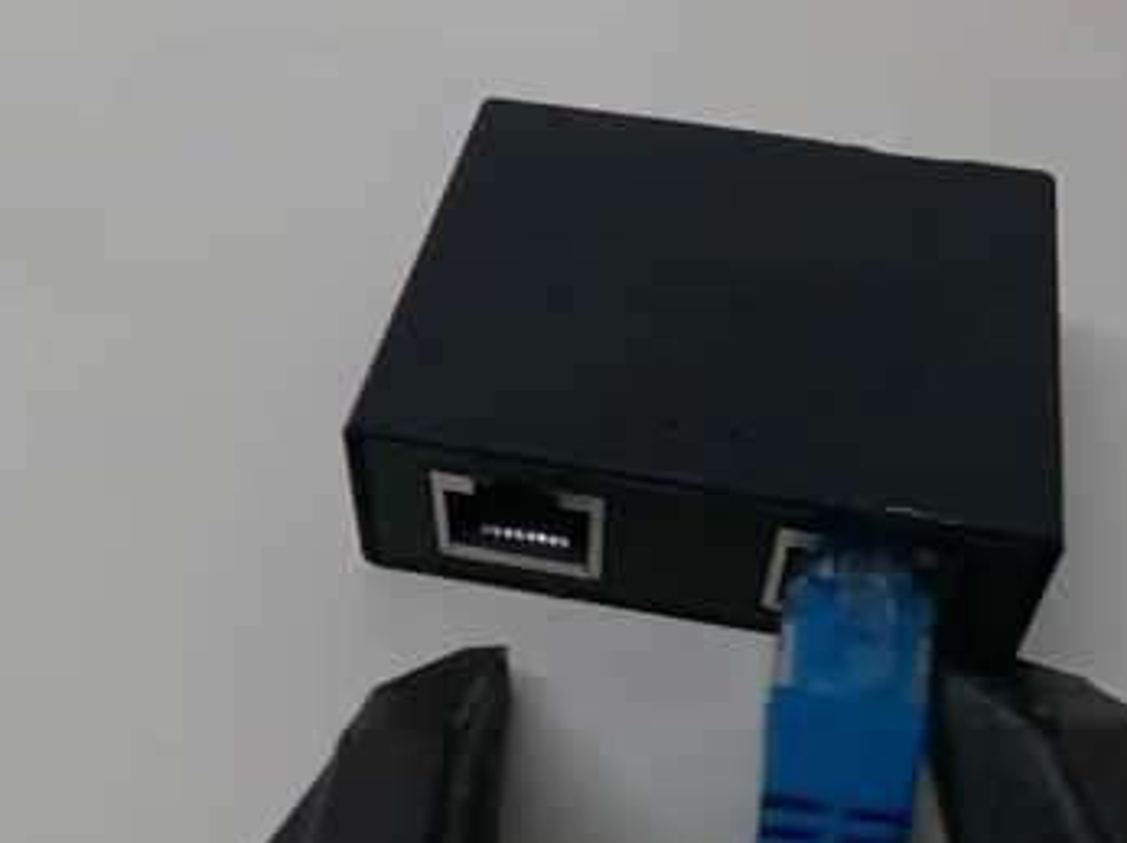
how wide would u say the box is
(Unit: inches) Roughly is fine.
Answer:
2 inches.
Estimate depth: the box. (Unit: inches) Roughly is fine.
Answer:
4 inches.
